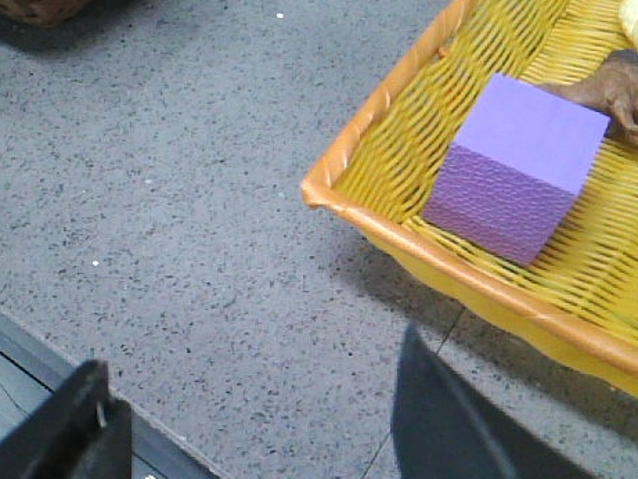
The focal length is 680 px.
gap between jaw tips and the yellow basket located at [602, 302]?
Answer:
I'd put it at 28.2cm.
Lateral offset, tool tip to the purple block located at [522, 151]?
Answer:
That's 12.4cm to the right.
if the hand moves 50cm straight ahead, does it still fall short of the purple block located at [522, 151]
Answer:
No.
